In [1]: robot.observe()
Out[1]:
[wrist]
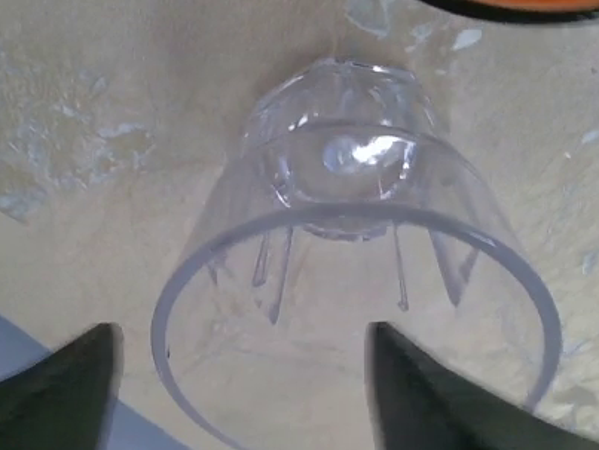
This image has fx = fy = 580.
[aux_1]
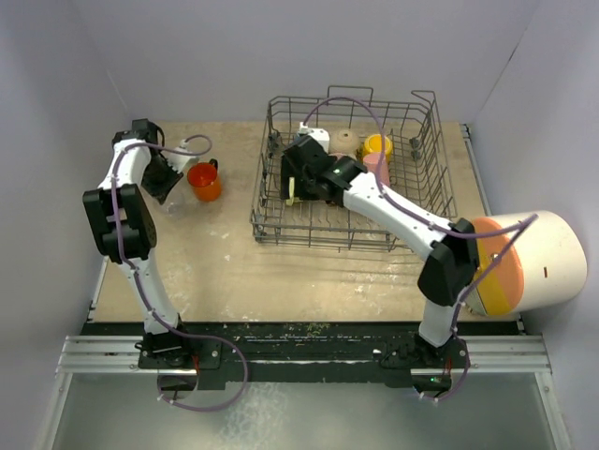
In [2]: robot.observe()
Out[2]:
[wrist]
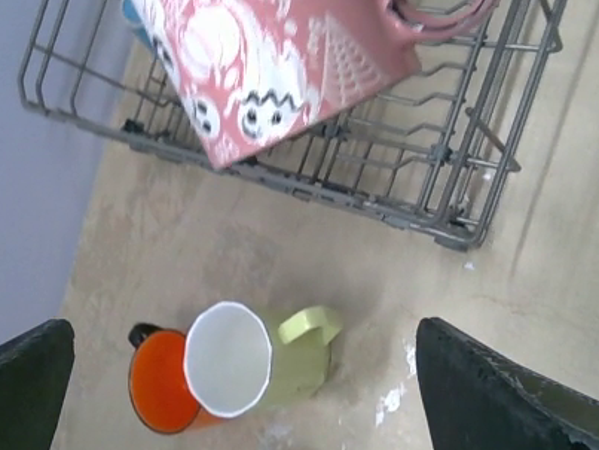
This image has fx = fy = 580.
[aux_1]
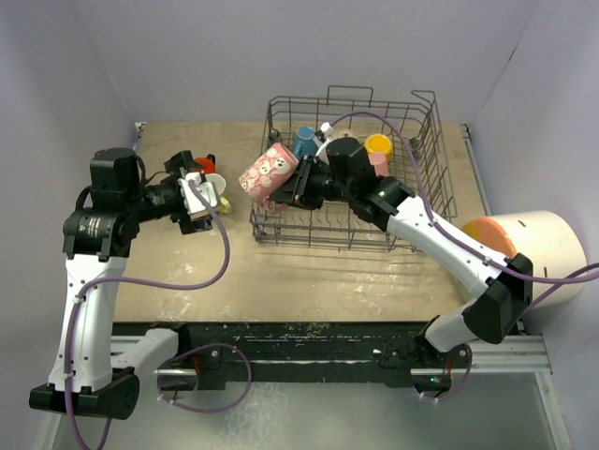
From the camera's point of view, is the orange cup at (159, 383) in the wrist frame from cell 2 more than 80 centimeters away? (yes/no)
No

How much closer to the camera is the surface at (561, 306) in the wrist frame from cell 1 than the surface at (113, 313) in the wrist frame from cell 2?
42.5 centimeters

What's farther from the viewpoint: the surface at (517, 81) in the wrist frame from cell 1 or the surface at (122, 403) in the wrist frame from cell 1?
The surface at (122, 403) in the wrist frame from cell 1

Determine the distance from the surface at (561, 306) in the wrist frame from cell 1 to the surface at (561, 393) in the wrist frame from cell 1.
5.7 centimeters

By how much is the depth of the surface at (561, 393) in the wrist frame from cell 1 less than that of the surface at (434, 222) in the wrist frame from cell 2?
13.8 centimeters

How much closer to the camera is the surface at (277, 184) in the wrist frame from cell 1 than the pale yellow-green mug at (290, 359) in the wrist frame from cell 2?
22.9 centimeters

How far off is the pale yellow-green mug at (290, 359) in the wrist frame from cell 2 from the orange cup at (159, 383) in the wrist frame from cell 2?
15.4 centimeters

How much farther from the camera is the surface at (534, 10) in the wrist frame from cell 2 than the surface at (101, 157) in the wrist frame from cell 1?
26.7 centimeters

